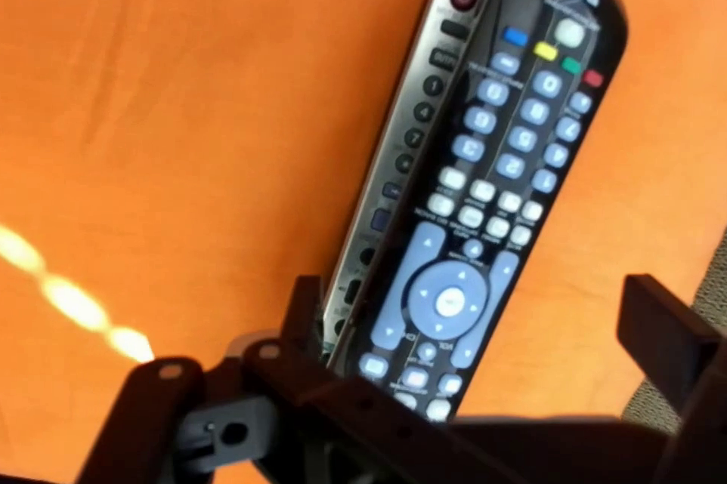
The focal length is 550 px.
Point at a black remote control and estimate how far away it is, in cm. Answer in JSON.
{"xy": [546, 47], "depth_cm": 15.7}
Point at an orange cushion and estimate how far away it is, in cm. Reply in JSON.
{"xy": [136, 90], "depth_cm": 17.0}
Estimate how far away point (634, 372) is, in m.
0.258
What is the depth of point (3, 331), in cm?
19.9
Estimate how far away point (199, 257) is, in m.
0.192
